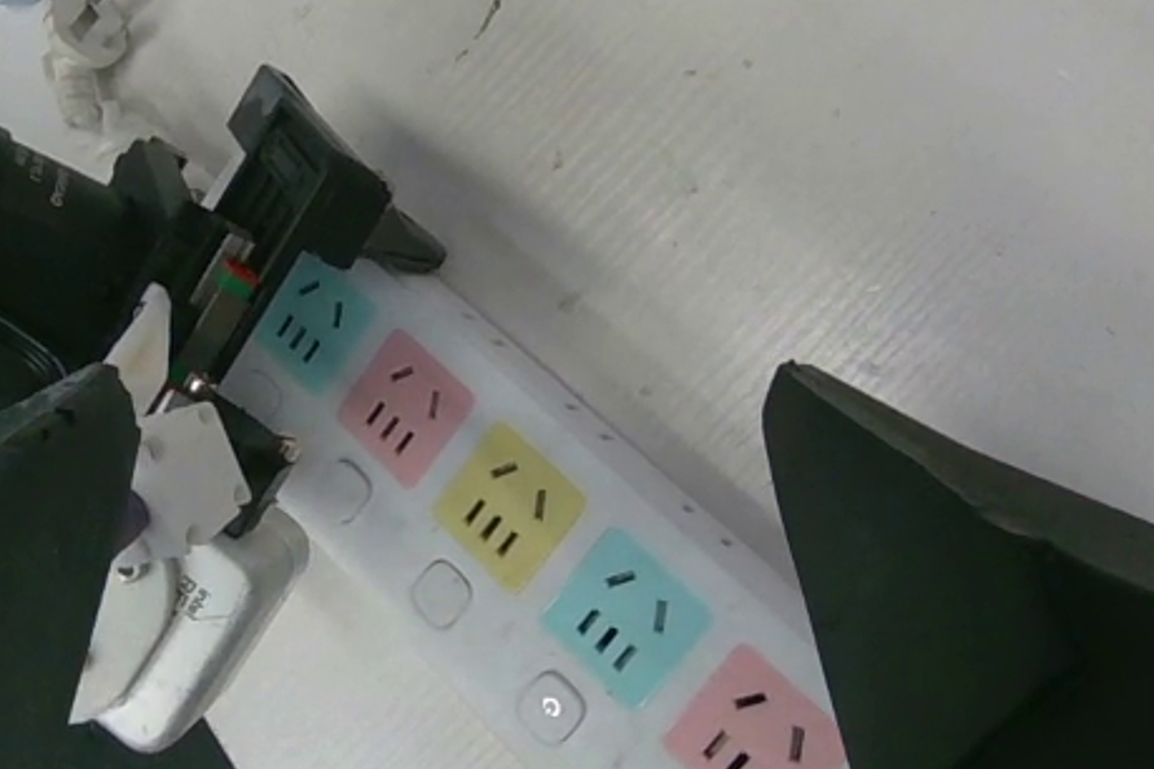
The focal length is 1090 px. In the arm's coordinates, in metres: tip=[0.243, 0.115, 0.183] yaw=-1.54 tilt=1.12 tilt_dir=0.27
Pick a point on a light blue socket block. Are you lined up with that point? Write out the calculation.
Light blue socket block: at (634, 624)
Going straight down, the gripper lands at: (722, 421)
Gap right in the picture ≈ -0.018 m
Gap up in the picture ≈ -0.050 m
Picture right, in the arm's axes = (cos(yaw), sin(yaw)) = (cos(-1.54), sin(-1.54)) = (0.031, -1.000)
Picture up, in the arm's axes = (-sin(yaw), cos(yaw)) = (1.000, 0.031)
Move = gap right * picture right + gap up * picture up = -0.018 * (0.031, -1.000) + (-0.050) * (1.000, 0.031) = (-0.051, 0.016) m
Goal = tip + move = (0.243, 0.115) + (-0.051, 0.016) = (0.192, 0.131) m
Length of the move = sqrt((-0.051)^2 + 0.016^2) = 0.053 m
Lined up (within 0.02 m)? 0.053 >= 0.02, so no
